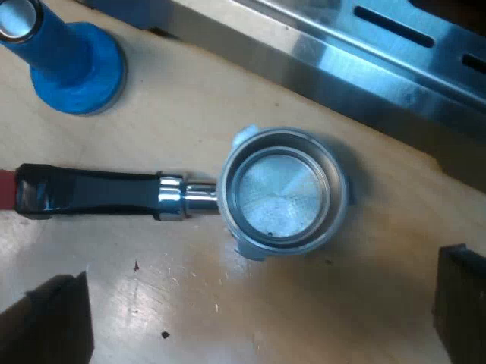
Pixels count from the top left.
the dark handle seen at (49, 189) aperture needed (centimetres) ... 2
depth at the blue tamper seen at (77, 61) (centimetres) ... 23
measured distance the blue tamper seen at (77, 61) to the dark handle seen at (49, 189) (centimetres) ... 6
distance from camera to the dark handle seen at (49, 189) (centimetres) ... 23
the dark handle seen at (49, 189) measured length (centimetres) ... 7
